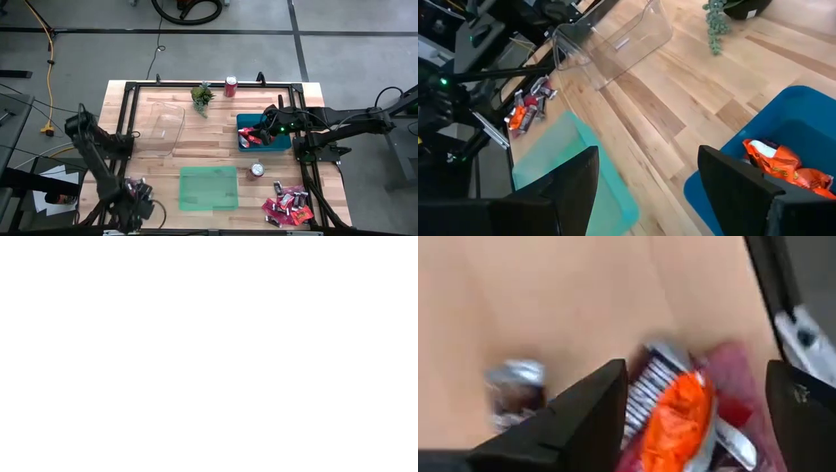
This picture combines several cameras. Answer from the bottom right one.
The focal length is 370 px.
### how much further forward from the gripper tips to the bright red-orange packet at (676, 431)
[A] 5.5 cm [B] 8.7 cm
A

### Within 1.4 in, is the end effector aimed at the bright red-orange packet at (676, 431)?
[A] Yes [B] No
B

